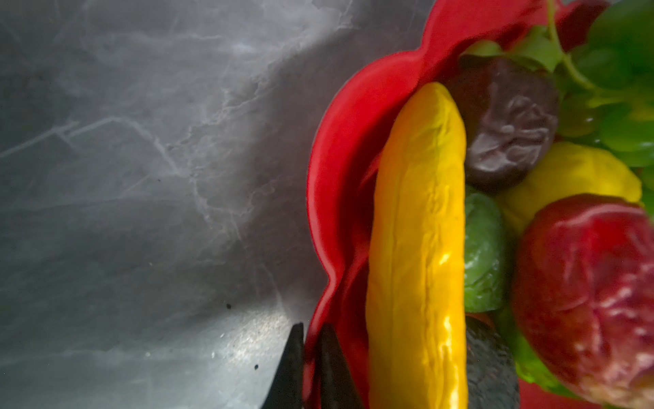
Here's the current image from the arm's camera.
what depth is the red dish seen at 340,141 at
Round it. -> about 8 centimeters
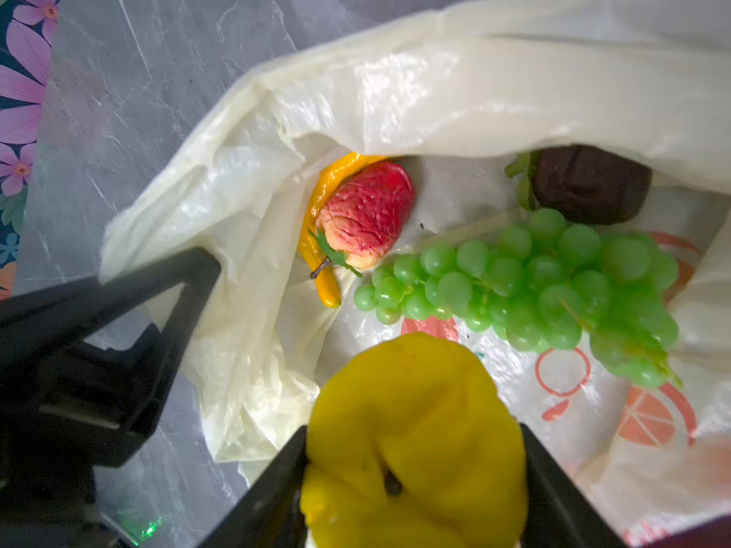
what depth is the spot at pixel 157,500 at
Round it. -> about 32 centimeters
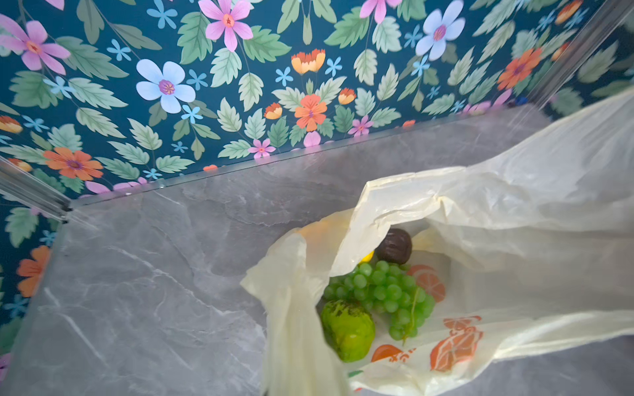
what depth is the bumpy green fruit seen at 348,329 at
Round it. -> about 28 centimeters
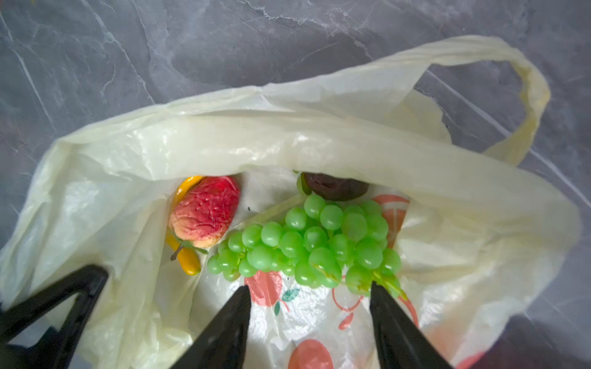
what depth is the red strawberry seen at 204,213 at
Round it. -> about 19 centimeters
